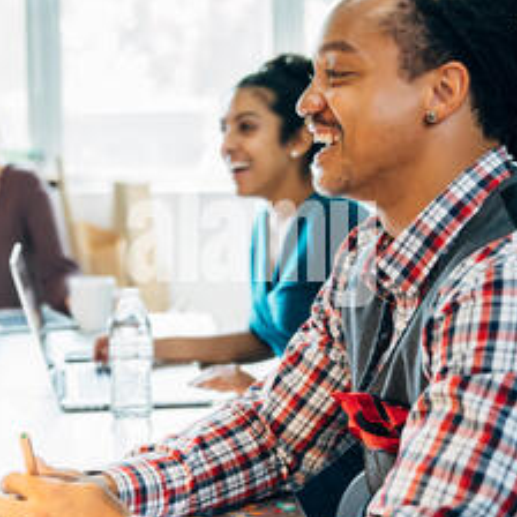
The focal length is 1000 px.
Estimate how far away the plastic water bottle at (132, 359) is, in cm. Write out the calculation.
Edge pixels: (130, 288), (130, 415)
True size ≈ 23.2 cm
Size in the image = 415 - 288 = 127 px
Depth = focal length · true size / size in the image = 1000 · 23.2 / 127 = 182.7 cm
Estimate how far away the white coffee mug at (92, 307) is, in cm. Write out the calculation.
Edge pixels: (93, 275), (93, 333)
True size ≈ 14.4 cm
Size in the image = 333 - 275 = 58 px
Depth = focal length · true size / size in the image = 1000 · 14.4 / 58 = 248.3 cm
